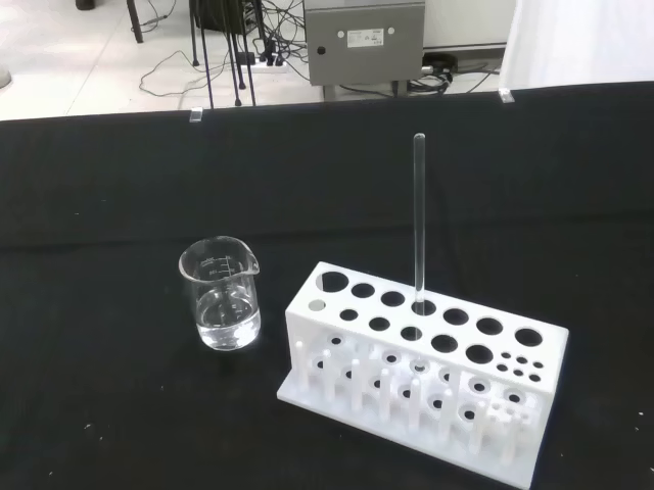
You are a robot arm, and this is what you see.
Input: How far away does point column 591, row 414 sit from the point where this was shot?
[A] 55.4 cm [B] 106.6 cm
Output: [A]
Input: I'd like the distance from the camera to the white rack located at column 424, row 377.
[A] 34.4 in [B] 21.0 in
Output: [B]
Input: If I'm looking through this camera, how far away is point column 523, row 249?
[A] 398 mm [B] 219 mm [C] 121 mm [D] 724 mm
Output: [D]
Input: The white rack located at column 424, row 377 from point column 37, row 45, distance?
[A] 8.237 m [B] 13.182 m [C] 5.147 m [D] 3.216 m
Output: [D]
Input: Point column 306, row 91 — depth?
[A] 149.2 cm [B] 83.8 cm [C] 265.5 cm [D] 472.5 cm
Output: [C]
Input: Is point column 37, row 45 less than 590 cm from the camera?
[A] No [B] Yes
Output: [B]
